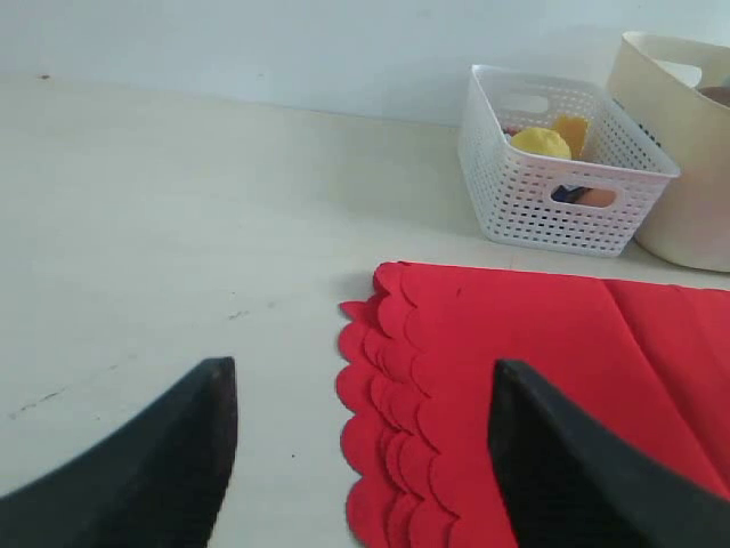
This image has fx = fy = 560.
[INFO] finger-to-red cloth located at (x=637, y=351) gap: 336 millimetres
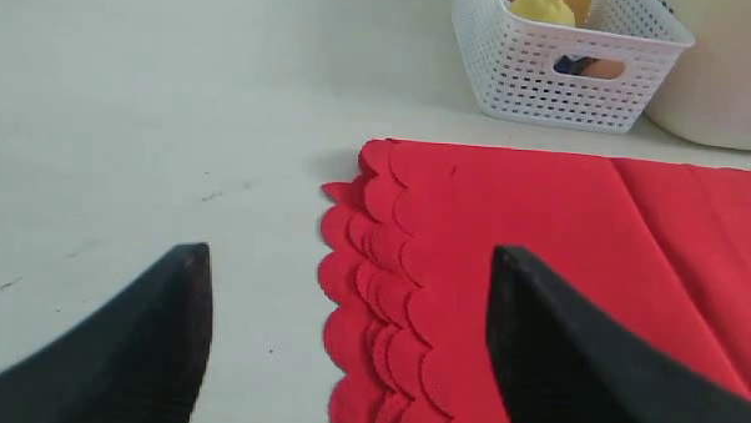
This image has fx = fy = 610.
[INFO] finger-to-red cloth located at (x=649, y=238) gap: 336 millimetres
